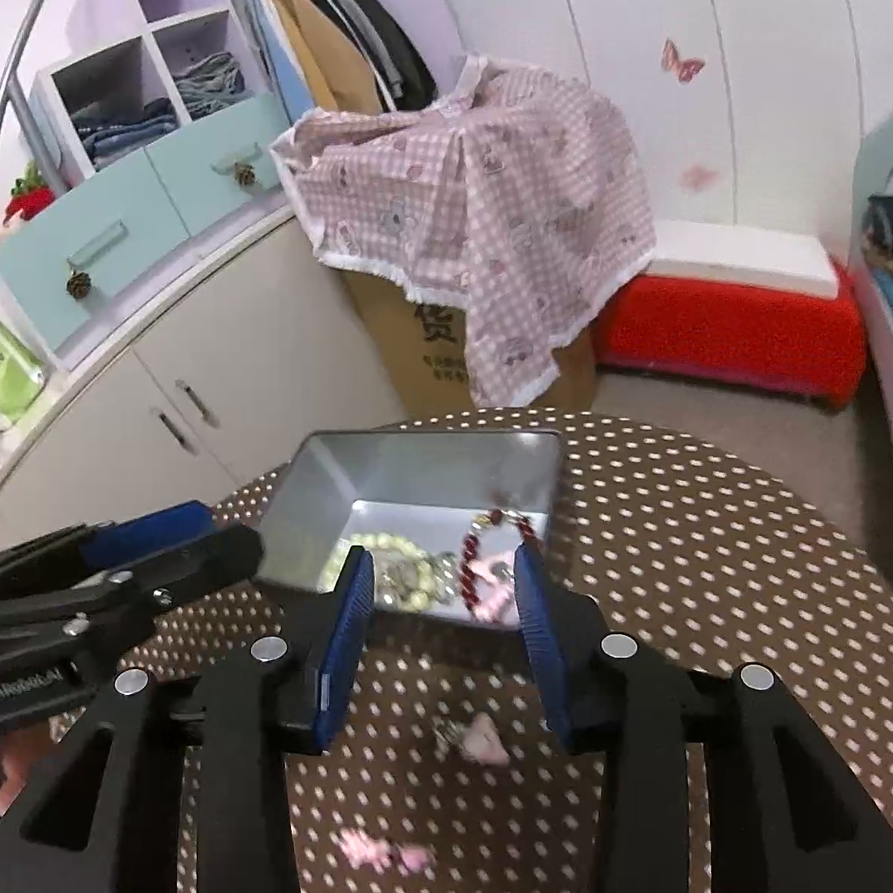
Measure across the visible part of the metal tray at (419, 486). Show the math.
Real span ≈ 15.2 cm
Edges: (264, 512), (551, 508)
Apparent span = sqrt((551 - 264)^2 + (512 - 508)^2) = 287 px
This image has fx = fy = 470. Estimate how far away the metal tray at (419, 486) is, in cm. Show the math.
Distance from the camera = focal length * real span / apparent span = 470 * 15.2 / 287 = 24.9 cm
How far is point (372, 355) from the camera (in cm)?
118.6
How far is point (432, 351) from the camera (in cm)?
107.1
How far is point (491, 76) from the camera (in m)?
0.982
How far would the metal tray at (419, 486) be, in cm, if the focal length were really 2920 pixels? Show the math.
Distance from the camera = focal length * real span / apparent span = 2920 * 15.2 / 287 = 154.6 cm
